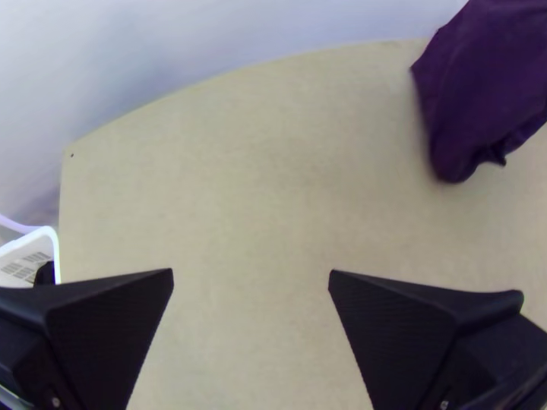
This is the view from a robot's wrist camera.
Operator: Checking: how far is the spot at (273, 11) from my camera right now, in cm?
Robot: Looks like 34.5 centimetres.
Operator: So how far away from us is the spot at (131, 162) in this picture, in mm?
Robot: 317 millimetres.
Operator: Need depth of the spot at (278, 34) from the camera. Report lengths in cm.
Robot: The spot at (278, 34) sits about 39.2 centimetres away.
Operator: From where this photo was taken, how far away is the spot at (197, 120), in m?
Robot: I'd say 0.330 metres.
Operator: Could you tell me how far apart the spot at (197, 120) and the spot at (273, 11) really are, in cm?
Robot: Somewhere around 23.2 centimetres.
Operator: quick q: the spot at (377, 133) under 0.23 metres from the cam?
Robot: No
